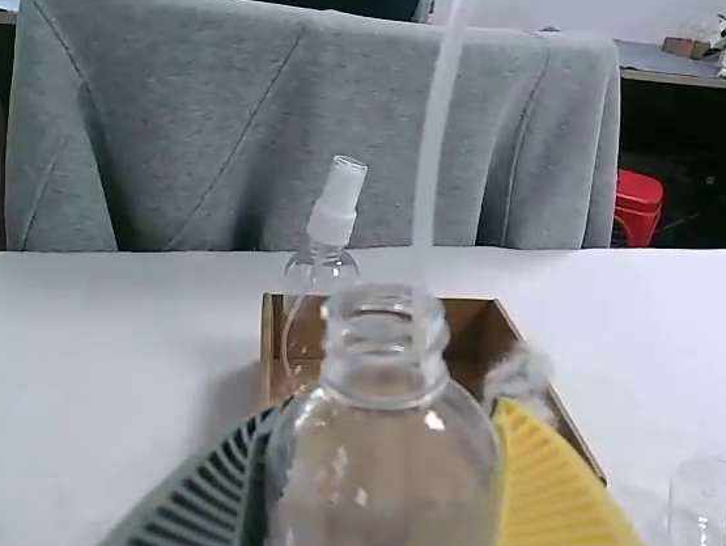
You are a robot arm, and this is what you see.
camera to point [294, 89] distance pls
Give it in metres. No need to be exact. 0.45 m.
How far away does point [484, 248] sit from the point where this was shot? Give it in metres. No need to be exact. The camera is 0.57 m from point [484, 248].
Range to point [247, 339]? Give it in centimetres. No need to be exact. I'd say 42 cm.
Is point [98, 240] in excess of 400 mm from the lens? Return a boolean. True
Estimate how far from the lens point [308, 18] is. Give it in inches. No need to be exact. Approximately 17 in.
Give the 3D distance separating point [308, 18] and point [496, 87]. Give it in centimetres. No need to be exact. It's about 16 cm.
